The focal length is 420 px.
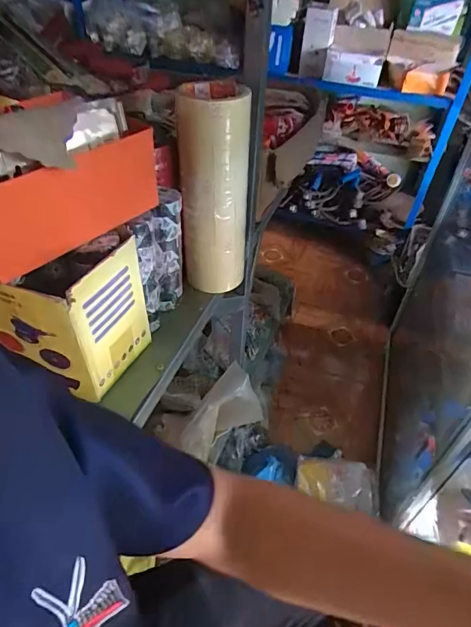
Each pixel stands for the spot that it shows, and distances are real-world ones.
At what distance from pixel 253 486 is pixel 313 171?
214.7cm

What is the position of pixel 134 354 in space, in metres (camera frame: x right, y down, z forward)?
(-0.136, 0.055, 0.569)

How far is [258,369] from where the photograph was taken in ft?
4.59

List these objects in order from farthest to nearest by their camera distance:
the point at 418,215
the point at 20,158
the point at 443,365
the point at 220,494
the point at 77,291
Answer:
the point at 418,215, the point at 443,365, the point at 77,291, the point at 20,158, the point at 220,494

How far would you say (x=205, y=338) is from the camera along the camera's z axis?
121.2 centimetres

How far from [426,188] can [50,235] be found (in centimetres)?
170.4

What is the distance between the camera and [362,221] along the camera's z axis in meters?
1.91

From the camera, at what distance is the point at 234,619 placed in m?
0.57

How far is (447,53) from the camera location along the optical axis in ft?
5.54

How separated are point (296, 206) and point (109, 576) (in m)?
1.83

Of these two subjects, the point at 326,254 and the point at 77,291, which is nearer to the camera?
the point at 77,291

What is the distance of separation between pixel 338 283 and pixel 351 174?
23.06 inches

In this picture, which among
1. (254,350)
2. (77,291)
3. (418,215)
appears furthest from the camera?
(418,215)

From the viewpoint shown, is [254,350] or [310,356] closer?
[254,350]

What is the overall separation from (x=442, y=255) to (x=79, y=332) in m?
1.45

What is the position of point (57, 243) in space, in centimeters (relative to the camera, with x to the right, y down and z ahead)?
(-19.6, -7.8, 46.6)

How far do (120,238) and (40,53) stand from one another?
0.55 metres

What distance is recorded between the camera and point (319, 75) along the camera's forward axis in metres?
1.58

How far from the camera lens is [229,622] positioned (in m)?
0.56

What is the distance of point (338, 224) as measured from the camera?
196.6 cm

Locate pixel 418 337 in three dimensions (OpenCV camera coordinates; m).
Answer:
(0.765, 0.100, 1.760)

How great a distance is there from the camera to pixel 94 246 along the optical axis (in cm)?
46.3

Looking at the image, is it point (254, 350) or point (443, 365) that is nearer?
point (254, 350)
